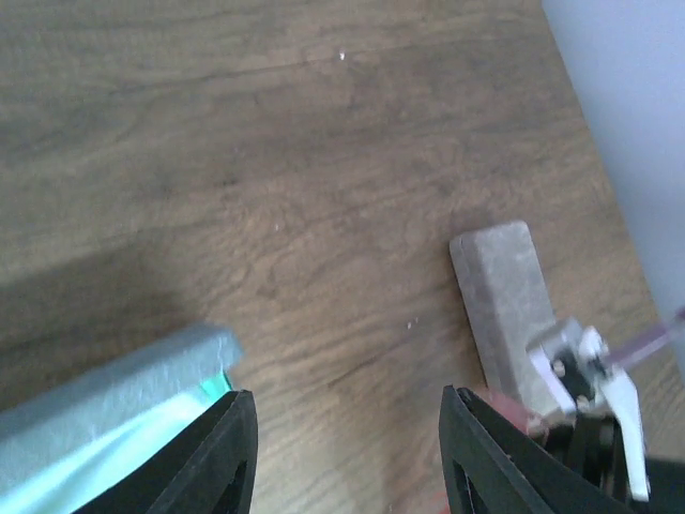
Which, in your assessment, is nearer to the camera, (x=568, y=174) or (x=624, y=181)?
(x=568, y=174)

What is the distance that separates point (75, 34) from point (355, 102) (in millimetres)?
196

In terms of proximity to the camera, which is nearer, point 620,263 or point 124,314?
point 124,314

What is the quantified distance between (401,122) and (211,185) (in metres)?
0.176

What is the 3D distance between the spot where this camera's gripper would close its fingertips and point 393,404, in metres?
0.237

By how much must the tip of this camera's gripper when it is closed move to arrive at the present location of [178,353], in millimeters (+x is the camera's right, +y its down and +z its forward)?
(-72, 5, 83)

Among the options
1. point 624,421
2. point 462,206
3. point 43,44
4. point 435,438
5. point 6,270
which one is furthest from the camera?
point 462,206

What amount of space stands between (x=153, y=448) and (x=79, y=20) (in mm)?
262

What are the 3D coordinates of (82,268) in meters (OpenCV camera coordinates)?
(-0.151, 0.004, 0.238)

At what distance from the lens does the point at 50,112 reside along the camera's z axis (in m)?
0.243

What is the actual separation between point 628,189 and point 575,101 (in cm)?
13.3

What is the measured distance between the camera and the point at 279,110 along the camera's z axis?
31.2 centimetres

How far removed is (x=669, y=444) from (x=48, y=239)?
2.039 ft

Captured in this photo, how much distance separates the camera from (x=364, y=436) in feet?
0.992

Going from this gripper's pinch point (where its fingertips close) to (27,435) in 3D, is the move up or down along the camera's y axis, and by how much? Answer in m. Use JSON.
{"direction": "down", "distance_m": 0.028}

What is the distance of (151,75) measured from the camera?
0.894 ft

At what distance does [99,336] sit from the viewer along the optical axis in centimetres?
23.7

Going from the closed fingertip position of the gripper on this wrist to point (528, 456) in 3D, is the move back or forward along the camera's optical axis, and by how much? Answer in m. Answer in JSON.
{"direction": "back", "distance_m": 0.034}

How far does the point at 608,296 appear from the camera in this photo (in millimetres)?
460

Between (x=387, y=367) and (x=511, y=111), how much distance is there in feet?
0.974

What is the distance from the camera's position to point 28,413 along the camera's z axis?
17.5cm

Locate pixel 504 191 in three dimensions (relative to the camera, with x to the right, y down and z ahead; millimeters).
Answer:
(155, -68, 410)

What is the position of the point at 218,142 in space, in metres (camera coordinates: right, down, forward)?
(-0.088, -0.081, 0.286)

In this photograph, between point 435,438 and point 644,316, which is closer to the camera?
point 435,438

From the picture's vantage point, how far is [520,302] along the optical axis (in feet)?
1.137

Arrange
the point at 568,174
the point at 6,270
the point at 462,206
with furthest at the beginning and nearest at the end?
1. the point at 568,174
2. the point at 462,206
3. the point at 6,270

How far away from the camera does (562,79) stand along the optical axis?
485mm
